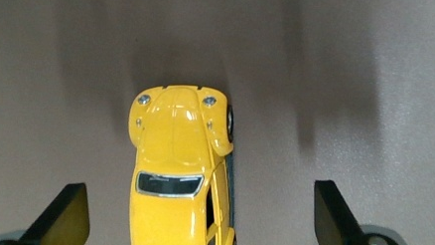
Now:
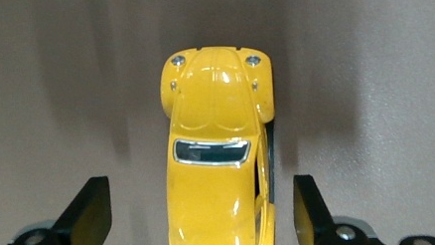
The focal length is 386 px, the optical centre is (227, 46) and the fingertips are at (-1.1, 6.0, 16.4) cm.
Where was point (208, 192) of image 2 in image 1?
[166, 221]
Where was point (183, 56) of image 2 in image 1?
[148, 95]
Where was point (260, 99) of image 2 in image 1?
[214, 136]
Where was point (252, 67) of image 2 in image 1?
[208, 107]
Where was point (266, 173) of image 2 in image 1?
[222, 201]
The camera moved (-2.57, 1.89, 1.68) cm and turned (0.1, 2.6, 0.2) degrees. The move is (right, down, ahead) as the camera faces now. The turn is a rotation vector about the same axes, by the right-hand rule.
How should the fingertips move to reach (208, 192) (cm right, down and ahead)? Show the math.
Match in image 1: (166, 221)
Lens distortion: small
Corrected for the turn = (166, 221) rotated by (-0.1, -2.6, -0.2) degrees = (148, 224)
Parallax in x = 148 - 208 = -60 px
Pixels from centre = 148 - 227 = -79 px
Depth = (focal length · move right - pixels from centre · move ahead) / parallax = (386 · (-2.57) - (-79) · 1.68) / (-60) = (-992.02 - (-132.72)) / (-60) = -859.3 / (-60) = 14.3 cm
Right of the camera = (x - centre x) · depth / focal length = (208 - 227) · 14.3 / 386 = -0.7 cm
Down from the camera = (y - centre y) · depth / focal length = (192 - 46) · 14.3 / 386 = 5.4 cm
From the fingertips = (right, down, depth) - fingertips = (-0.7, 5.4, 14.3) - (-1.1, 6.0, 16.4) = (0.4, -0.6, -2.1) cm
Between the fingers? yes
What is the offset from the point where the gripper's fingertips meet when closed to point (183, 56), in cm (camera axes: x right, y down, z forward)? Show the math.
Match in image 1: (148, 95)
Lens distortion: small
Corrected for the turn = (148, 95) rotated by (-0.1, -2.6, -0.2) degrees = (130, 97)
Parallax in x = 130 - 183 = -53 px
Pixels from centre = 130 - 227 = -97 px
Depth = (focal length · move right - pixels from centre · move ahead) / parallax = (386 · (-2.57) - (-97) · 1.68) / (-53) = (-992.02 - (-162.96)) / (-53) = -829.06 / (-53) = 15.6 cm
Right of the camera = (x - centre x) · depth / focal length = (183 - 227) · 15.6 / 386 = -1.8 cm
Down from the camera = (y - centre y) · depth / focal length = (56 - 46) · 15.6 / 386 = 0.4 cm
From the fingertips = (right, down, depth) - fingertips = (-1.8, 0.4, 15.6) - (-1.1, 6.0, 16.4) = (-0.7, -5.6, -0.8) cm
Between the fingers? no
